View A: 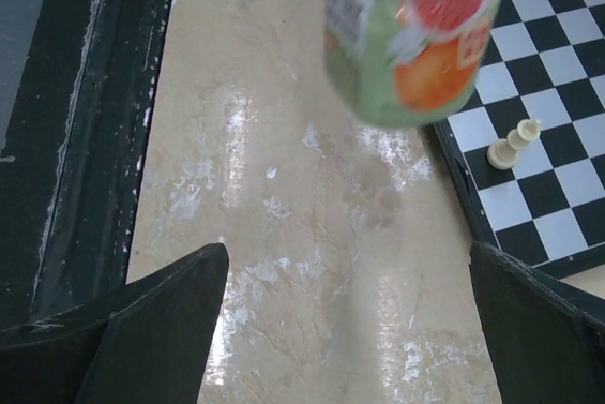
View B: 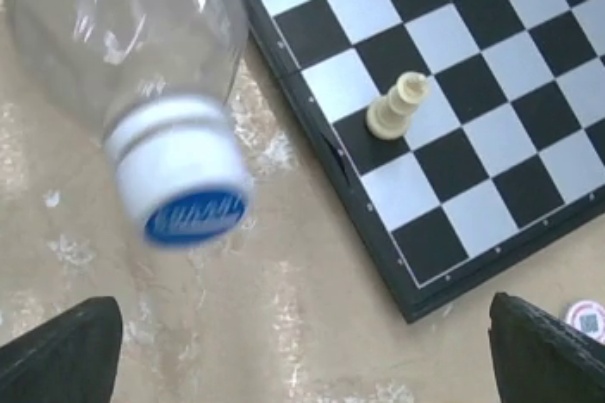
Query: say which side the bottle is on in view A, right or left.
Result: right
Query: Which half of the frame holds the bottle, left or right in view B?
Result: left
